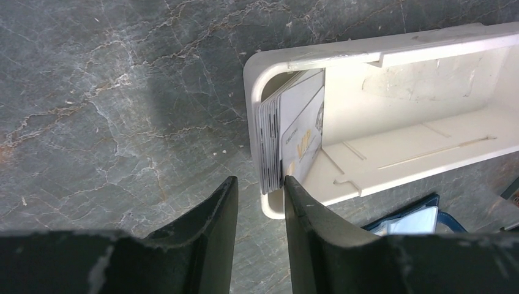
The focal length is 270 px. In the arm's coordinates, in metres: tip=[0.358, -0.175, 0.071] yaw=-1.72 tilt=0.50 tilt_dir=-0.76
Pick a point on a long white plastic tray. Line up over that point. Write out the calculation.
Long white plastic tray: pixel (379, 55)
Spot straight below the gripper: (260, 180)
Error right in the image ≈ 0.065 m
Error up in the image ≈ 0.065 m
Image right, in the arm's axes = (cos(yaw), sin(yaw)) = (cos(-1.72), sin(-1.72)) = (-0.149, -0.989)
Image up, in the arm's axes = (-sin(yaw), cos(yaw)) = (0.989, -0.149)
Move = error right * image right + error up * image up = 0.065 * (-0.149, -0.989) + 0.065 * (0.989, -0.149) = (0.055, -0.074) m
New position = tip + move = (0.358, -0.175) + (0.055, -0.074) = (0.413, -0.249) m
Length of the move = sqrt(0.055^2 + (-0.074)^2) = 0.092 m
Lined up before moving (within 0.02 m)? 0.092 >= 0.02, so no
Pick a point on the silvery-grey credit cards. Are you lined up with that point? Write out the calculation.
Silvery-grey credit cards: pixel (288, 135)
Spot straight below the gripper: (260, 180)
Error right in the image ≈ 0.018 m
Error up in the image ≈ 0.024 m
Image right, in the arm's axes = (cos(yaw), sin(yaw)) = (cos(-1.72), sin(-1.72)) = (-0.149, -0.989)
Image up, in the arm's axes = (-sin(yaw), cos(yaw)) = (0.989, -0.149)
Move = error right * image right + error up * image up = 0.018 * (-0.149, -0.989) + 0.024 * (0.989, -0.149) = (0.021, -0.021) m
New position = tip + move = (0.358, -0.175) + (0.021, -0.021) = (0.379, -0.196) m
Length of the move = sqrt(0.021^2 + (-0.021)^2) = 0.030 m
Lined up (within 0.02 m)? 0.030 >= 0.02, so no
